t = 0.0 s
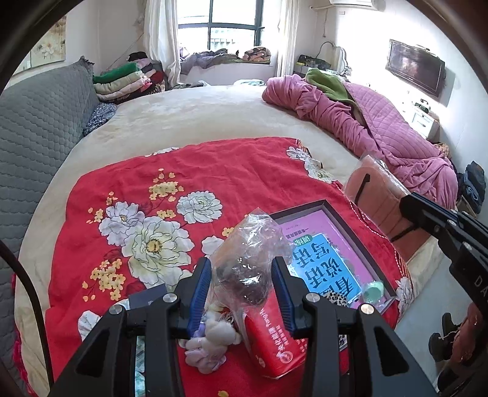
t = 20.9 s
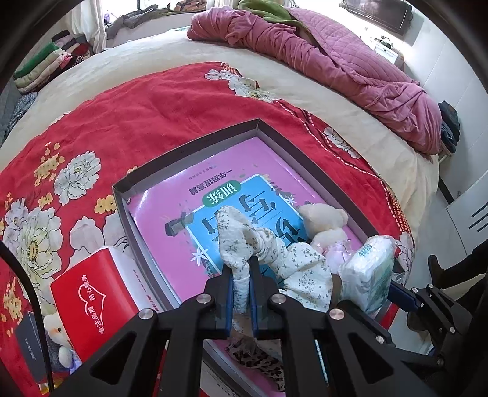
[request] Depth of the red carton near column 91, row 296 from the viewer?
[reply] 3.3 inches
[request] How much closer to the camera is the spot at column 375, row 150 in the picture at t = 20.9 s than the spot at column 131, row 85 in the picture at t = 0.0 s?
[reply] 33.2 inches
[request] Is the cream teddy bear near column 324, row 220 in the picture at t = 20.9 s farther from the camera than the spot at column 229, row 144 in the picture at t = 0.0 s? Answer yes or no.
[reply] no
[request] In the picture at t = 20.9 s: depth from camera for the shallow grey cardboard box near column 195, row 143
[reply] 8.9 inches
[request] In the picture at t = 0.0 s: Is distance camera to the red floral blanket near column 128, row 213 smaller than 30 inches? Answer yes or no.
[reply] yes
